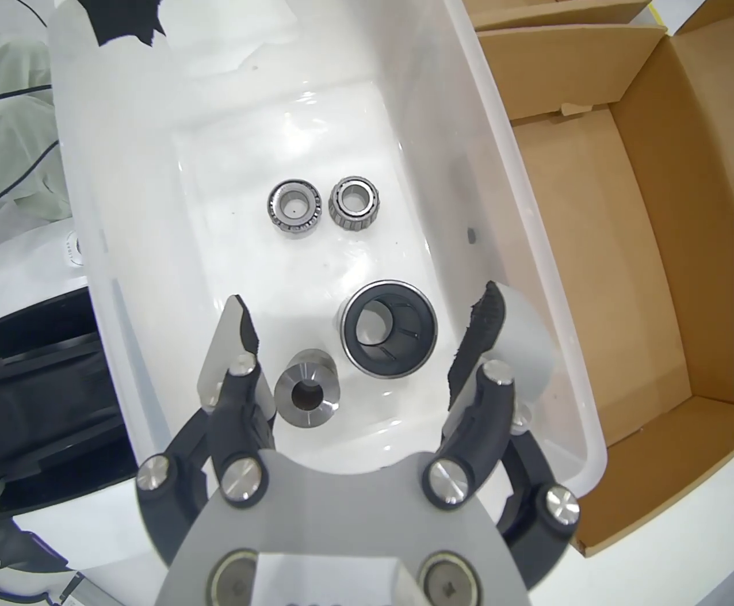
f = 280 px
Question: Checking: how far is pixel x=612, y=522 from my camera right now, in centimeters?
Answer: 16.3 cm

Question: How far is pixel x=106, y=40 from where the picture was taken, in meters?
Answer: 0.117 m

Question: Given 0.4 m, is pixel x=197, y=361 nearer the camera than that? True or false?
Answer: True

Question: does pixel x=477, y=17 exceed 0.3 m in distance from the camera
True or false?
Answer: False

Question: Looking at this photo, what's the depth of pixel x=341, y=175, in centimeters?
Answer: 20.6 cm

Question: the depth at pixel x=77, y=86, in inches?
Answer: 4.3 in

